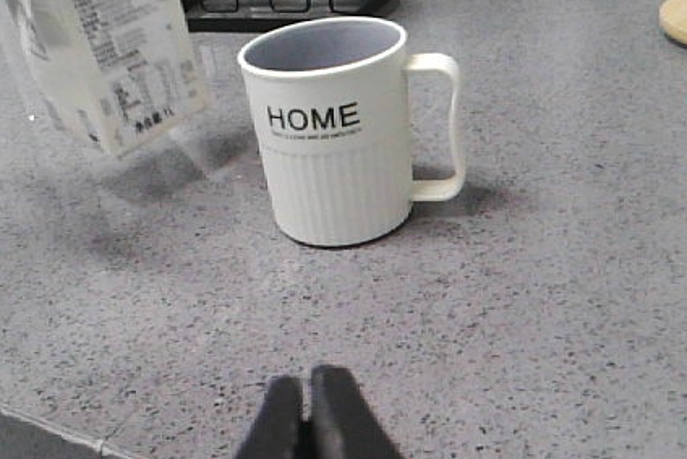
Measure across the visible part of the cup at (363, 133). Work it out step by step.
Real size ~ 11.0 cm
Edge pixels: (336, 18), (388, 234)
Apparent size = sqrt((388 - 336)**2 + (234 - 18)**2) = 222 px
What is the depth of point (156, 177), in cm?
50.5
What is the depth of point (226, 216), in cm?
44.4
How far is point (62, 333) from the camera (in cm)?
37.1
